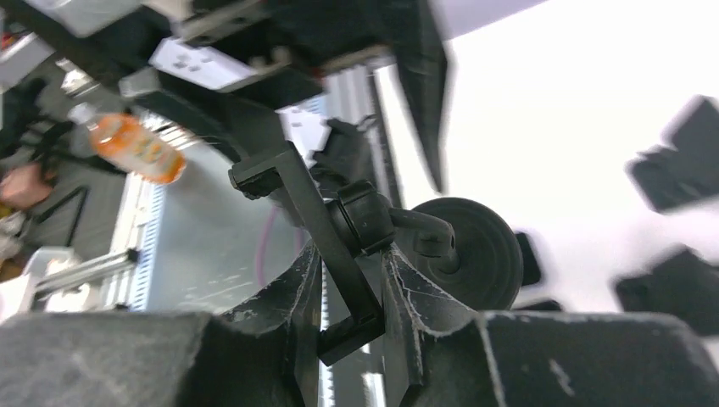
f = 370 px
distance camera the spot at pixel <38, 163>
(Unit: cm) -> Around 248.7 centimeters.
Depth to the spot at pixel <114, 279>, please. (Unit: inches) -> Around 27.6 inches.
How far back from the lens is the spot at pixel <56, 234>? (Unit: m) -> Around 2.204 meters.
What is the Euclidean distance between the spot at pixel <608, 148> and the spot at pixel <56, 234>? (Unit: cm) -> Around 277.6 centimeters.
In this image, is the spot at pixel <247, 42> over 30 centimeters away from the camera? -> No.
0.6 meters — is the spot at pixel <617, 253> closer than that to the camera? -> Yes.
